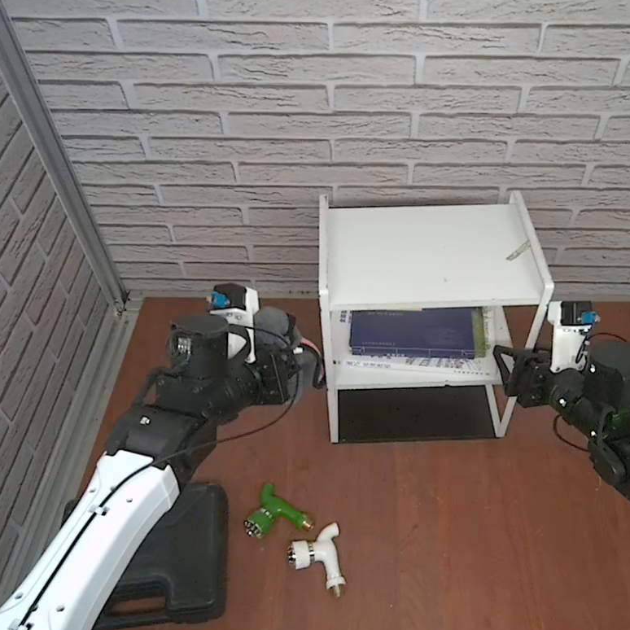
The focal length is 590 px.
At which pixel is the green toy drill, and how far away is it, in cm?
(273, 506), 92.3 cm
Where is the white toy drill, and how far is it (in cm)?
(324, 549), 87.1 cm
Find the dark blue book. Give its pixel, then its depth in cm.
(420, 334), 89.6 cm
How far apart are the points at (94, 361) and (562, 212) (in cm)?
95.2
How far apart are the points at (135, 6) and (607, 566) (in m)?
1.064
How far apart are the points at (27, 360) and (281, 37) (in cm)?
63.7
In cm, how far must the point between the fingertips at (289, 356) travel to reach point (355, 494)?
29.3
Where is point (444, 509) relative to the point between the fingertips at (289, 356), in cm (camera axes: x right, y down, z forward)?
22.6, 24.5, 15.9
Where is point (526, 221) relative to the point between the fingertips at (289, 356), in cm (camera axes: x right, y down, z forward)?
32.3, -18.6, 2.8
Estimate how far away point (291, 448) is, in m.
1.000
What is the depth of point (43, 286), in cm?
99.0
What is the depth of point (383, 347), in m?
0.876
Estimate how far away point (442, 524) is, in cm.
92.3
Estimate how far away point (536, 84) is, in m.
0.920
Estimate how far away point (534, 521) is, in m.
0.927
